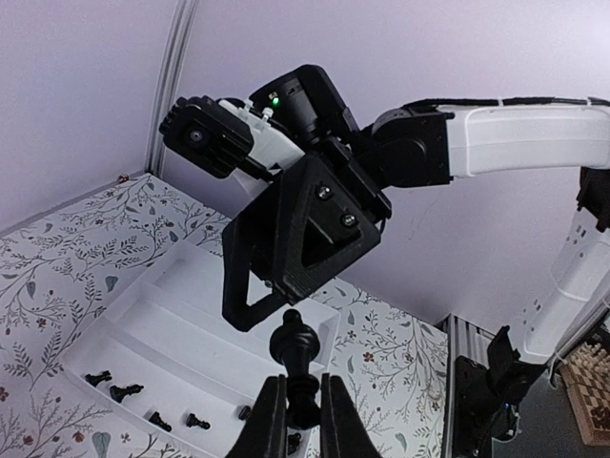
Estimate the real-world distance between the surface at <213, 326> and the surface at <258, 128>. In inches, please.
11.4 inches
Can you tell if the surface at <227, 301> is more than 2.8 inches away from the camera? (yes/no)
yes
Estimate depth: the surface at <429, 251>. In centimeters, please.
57.3 centimeters
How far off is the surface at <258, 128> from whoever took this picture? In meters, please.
0.200 meters
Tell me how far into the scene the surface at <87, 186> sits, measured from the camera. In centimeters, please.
54.3 centimeters
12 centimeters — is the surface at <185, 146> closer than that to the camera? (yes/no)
no
